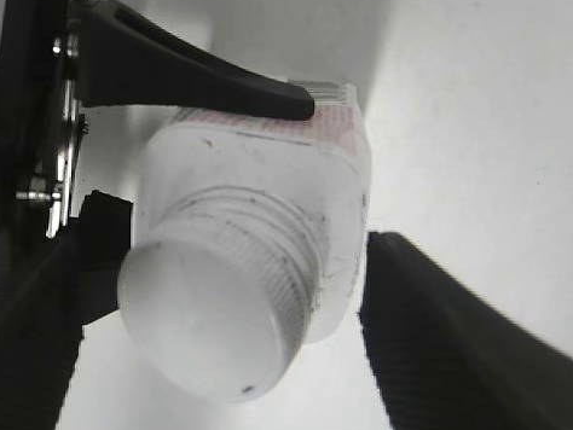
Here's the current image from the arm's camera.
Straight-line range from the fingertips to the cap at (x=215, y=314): 0.008 meters.
